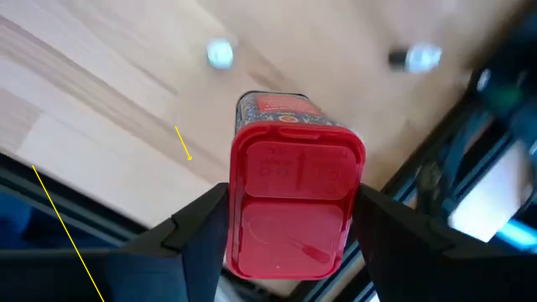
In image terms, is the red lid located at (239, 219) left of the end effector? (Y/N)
Y
